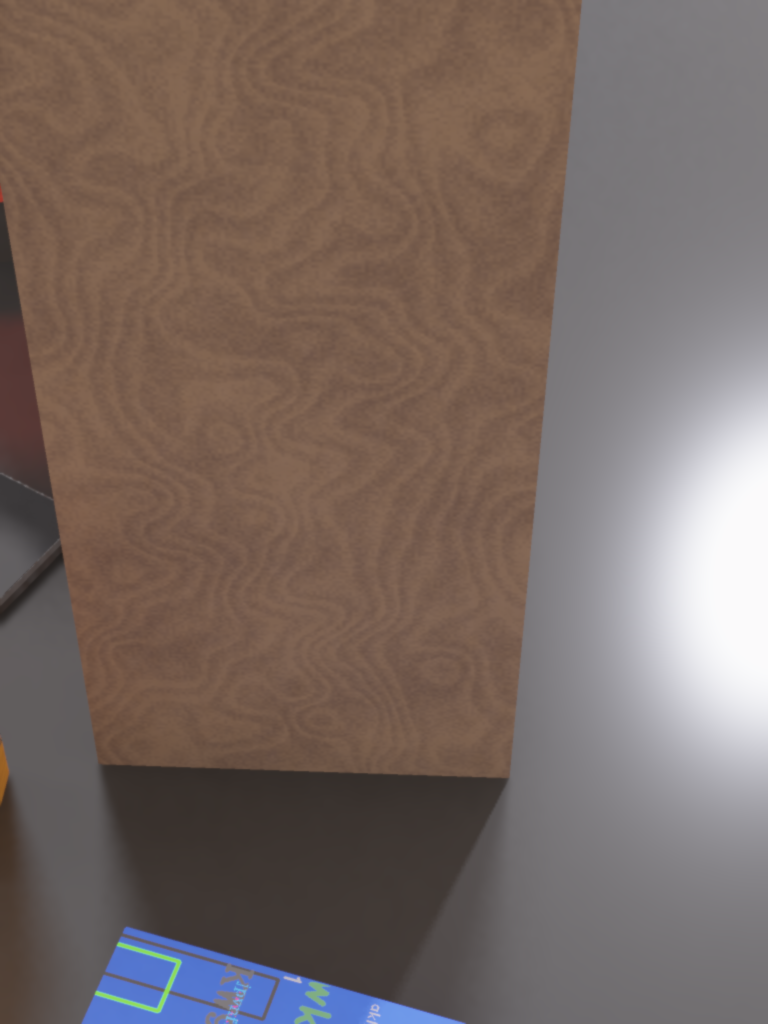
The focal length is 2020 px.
(1) What's the camera depth reading for pixel x=510, y=901 (centimeters)? Reply in plain English.
Solution: 81.0 cm or so.
(2) Not the pixel distance, the real one: how far is pixel x=133, y=177 from pixel x=468, y=66 (centimeters)? Reply in plain English.
Solution: That's roughly 11.0 cm.
(3) Which has the larger depth value, pixel x=170, y=965 or pixel x=133, y=177? Reply in plain English.
Solution: Pixel x=170, y=965, it's more distant.
